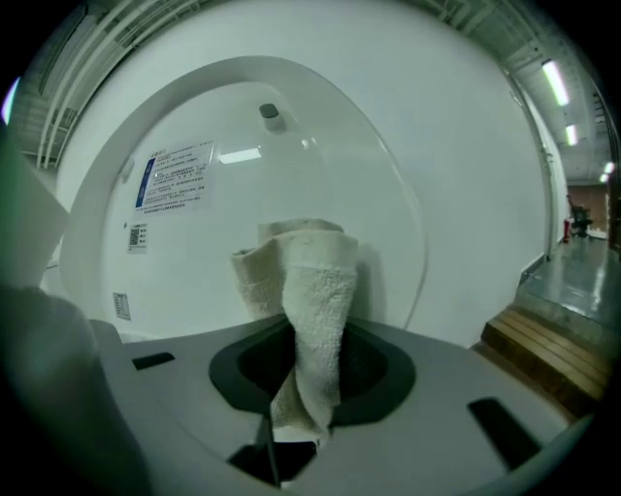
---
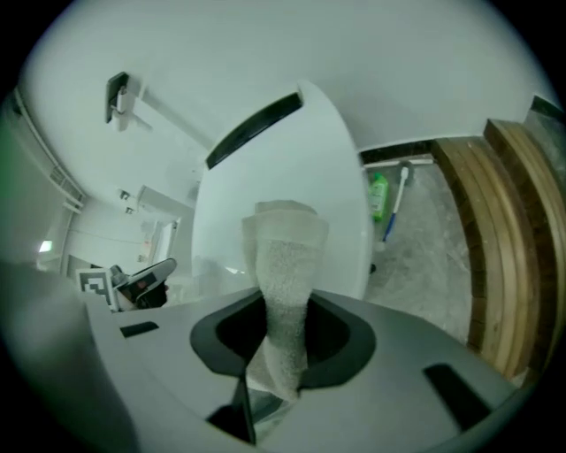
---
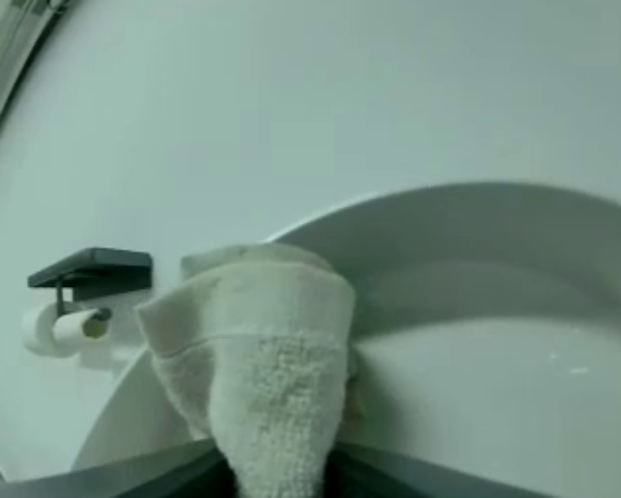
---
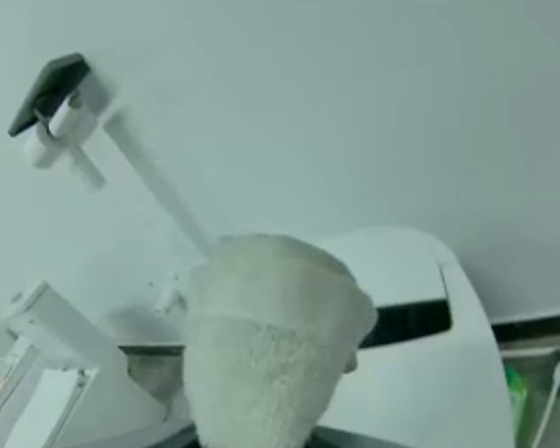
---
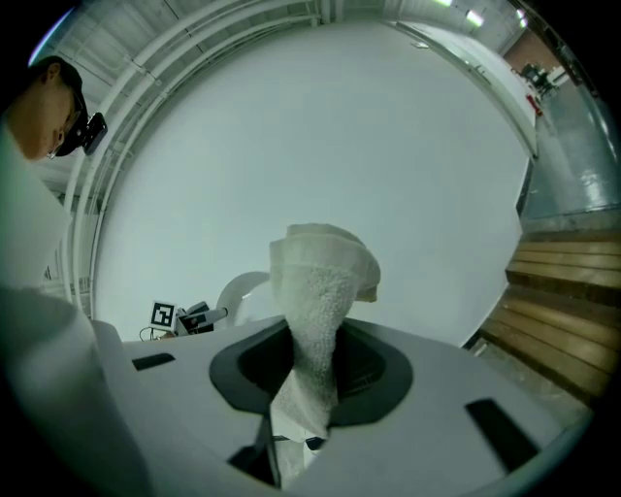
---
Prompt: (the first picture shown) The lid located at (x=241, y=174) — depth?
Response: 0.134 meters

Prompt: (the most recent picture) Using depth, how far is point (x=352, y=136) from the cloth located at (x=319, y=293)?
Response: 0.631 meters

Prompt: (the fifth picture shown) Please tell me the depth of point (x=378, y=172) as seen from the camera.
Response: 0.480 meters

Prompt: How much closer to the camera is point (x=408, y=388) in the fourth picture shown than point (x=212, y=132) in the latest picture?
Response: 0.267 meters

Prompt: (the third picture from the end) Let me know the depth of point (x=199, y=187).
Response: 0.345 meters

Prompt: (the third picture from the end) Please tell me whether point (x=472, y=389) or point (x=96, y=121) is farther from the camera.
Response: Point (x=96, y=121)

